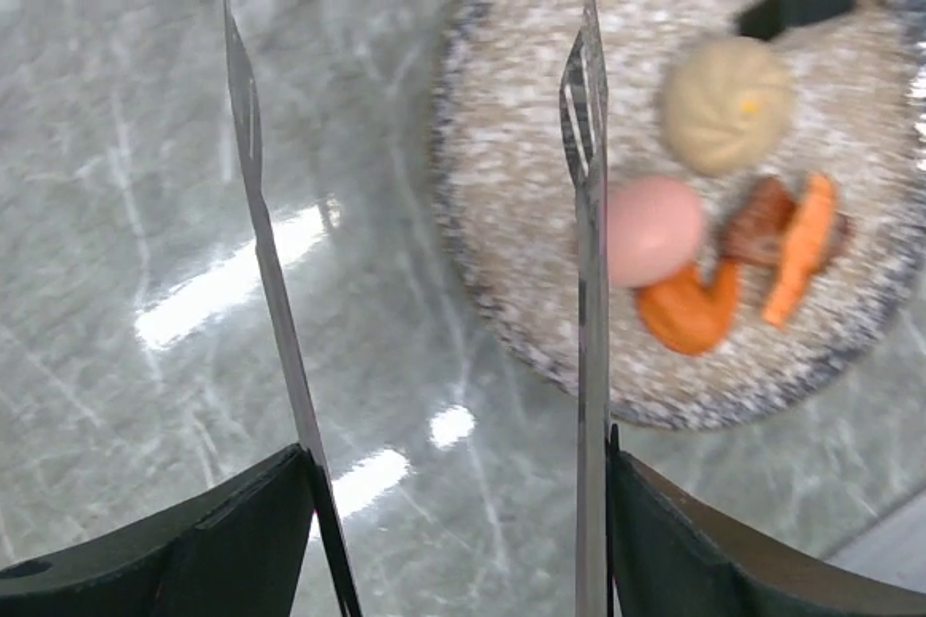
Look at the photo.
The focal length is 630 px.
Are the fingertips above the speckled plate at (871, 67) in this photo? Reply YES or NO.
NO.
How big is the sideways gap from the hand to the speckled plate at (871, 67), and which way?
The horizontal offset in the image from the tool tip to the speckled plate is 7.9 inches to the right.
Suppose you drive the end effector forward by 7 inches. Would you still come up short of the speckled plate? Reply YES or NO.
YES
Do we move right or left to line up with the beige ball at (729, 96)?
In this image, the beige ball at (729, 96) sits on the gripper's right.
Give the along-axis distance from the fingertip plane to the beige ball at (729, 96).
The along-axis distance from the fingertips to the beige ball at (729, 96) works out to 7.5 inches.
